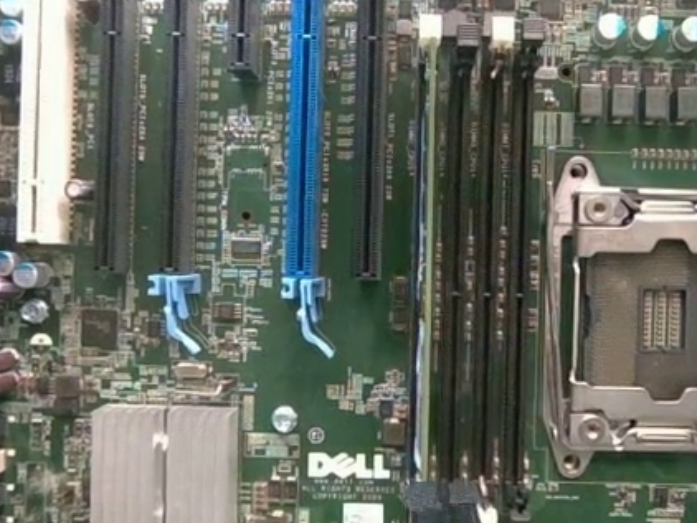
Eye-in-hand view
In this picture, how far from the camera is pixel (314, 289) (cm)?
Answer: 20.9
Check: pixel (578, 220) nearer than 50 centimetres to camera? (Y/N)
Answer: Y.
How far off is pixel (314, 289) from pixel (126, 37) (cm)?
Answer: 10.1
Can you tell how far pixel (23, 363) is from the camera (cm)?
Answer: 22.5
